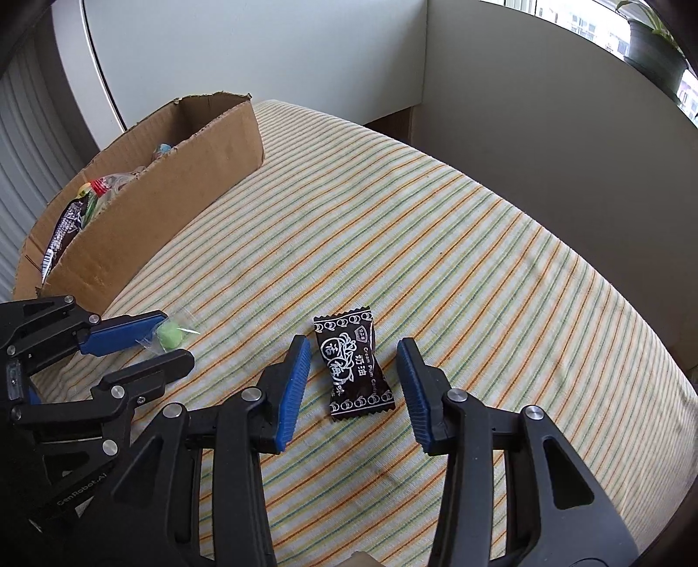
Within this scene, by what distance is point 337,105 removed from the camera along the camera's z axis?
0.425m

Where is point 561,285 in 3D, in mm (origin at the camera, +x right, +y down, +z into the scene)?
(136, 6, 135)

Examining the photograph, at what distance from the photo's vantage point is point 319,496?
0.088 metres

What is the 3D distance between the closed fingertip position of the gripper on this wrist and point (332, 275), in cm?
4.3

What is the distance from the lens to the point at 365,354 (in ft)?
0.375

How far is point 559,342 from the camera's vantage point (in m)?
0.116

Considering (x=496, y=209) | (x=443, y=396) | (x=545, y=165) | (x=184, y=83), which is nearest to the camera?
(x=443, y=396)

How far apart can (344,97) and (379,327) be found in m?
0.460

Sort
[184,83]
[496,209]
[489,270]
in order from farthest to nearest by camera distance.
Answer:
[184,83]
[496,209]
[489,270]

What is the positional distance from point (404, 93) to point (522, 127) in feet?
0.913

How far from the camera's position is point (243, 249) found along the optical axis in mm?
161

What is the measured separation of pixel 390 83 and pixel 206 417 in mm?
618

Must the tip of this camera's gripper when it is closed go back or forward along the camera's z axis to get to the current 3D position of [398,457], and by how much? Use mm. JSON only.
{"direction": "back", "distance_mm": 32}

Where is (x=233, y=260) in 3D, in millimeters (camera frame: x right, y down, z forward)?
(-73, -10, 157)

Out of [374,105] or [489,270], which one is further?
[374,105]

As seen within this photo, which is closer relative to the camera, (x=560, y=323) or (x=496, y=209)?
(x=560, y=323)

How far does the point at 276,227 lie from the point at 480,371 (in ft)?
0.483

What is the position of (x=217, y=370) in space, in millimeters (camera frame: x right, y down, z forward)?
(-68, 49, 121)

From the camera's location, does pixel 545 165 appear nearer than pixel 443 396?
No

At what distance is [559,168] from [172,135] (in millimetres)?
674

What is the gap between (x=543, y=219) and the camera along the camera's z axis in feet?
1.660

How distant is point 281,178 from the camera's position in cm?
19.9

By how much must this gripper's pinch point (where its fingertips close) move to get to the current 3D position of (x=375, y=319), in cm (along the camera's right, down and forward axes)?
(1.2, -1.5, 0.4)

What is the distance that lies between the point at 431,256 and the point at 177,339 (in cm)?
15.4

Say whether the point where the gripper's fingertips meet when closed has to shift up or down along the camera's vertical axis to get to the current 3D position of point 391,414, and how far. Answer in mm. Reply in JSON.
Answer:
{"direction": "down", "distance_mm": 25}

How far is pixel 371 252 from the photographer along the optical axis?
0.155m

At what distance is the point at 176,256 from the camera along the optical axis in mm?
162
